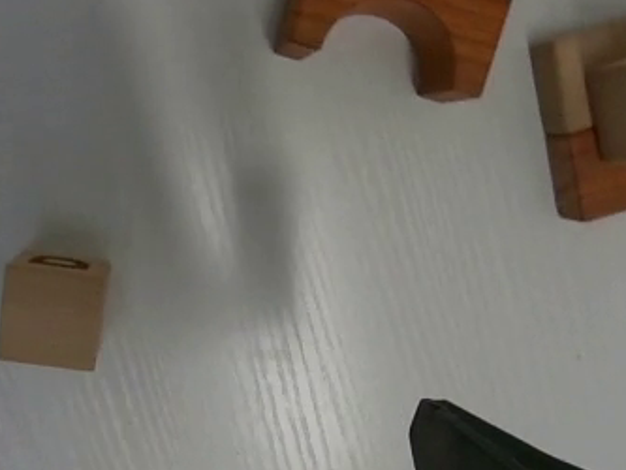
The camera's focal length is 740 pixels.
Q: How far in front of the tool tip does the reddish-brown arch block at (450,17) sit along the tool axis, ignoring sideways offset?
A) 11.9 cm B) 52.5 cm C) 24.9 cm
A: A) 11.9 cm
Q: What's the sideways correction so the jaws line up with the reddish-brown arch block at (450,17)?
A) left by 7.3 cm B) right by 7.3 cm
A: B) right by 7.3 cm
